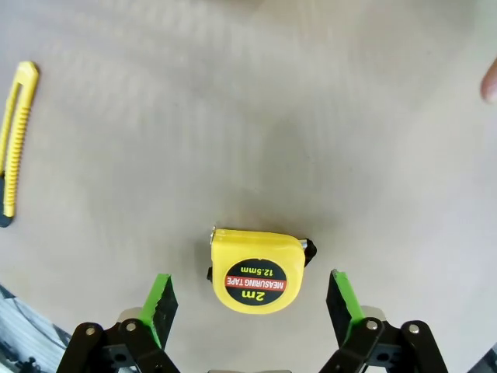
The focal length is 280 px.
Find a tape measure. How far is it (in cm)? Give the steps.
Location: (256, 275)
Edges: (211, 268), (302, 277)
Apparent size = sqrt((302 - 211)^2 + (277 - 268)^2) = 91 px
Physical size: about 5.7 cm
Depth = focal length * physical size / apparent size = 280 * 5.7 / 91 = 17.5 cm
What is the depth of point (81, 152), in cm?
16.9
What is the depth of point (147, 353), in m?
0.078
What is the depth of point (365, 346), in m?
0.079
